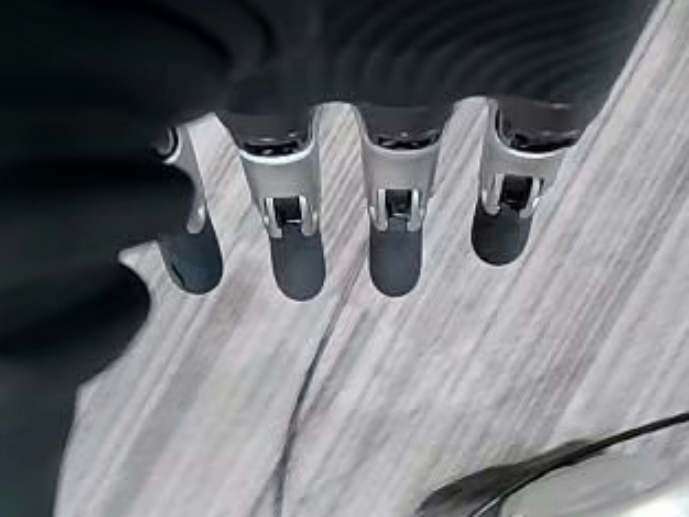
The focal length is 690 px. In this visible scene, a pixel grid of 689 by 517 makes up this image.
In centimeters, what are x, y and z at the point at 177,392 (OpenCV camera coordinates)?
(-15.0, 12.1, 62.1)

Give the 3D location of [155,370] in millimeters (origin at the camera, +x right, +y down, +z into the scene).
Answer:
(-170, 102, 625)

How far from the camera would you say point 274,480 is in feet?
1.98

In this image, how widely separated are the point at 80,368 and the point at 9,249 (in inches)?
0.60

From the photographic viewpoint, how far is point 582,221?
612mm

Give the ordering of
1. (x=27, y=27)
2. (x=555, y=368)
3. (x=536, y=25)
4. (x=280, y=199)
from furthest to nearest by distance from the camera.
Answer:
(x=555, y=368), (x=280, y=199), (x=536, y=25), (x=27, y=27)

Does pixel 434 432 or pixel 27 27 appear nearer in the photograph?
pixel 27 27

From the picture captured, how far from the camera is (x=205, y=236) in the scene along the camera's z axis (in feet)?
0.62

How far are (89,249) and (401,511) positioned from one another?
1.870 feet

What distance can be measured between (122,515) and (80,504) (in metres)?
0.04

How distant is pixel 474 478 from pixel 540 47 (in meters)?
0.54

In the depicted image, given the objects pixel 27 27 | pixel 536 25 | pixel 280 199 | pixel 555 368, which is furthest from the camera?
pixel 555 368

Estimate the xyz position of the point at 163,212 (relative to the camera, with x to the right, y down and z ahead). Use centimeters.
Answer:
(-1.7, -0.4, 6.8)

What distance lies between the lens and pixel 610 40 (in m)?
0.08

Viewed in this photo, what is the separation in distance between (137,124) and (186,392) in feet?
1.93

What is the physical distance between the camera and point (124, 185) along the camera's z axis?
0.06 m

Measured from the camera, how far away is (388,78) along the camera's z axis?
0.08 m

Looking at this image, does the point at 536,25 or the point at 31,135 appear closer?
the point at 31,135

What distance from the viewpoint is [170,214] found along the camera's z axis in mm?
69

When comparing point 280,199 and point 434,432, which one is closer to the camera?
point 280,199

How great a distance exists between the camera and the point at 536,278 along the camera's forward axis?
0.61 meters

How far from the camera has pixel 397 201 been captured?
0.564 ft
